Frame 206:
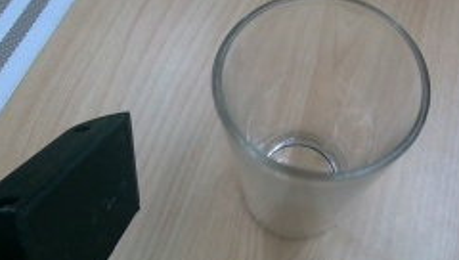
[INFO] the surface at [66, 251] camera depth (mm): 76
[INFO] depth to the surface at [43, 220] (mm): 69
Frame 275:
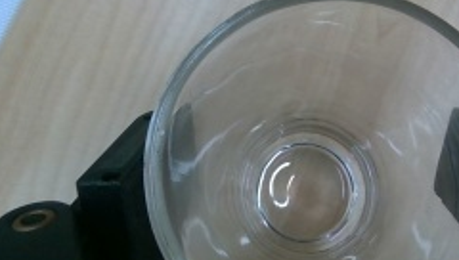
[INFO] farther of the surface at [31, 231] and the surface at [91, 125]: surface at [91, 125]
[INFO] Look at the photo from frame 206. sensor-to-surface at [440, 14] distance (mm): 253
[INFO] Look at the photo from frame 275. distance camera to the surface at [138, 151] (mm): 83
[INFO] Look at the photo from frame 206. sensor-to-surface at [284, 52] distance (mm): 152
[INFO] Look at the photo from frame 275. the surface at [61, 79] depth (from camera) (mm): 209
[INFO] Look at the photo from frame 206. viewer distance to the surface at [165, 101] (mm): 243
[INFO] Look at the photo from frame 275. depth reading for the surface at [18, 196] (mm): 203
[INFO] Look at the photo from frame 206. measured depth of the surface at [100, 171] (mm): 85
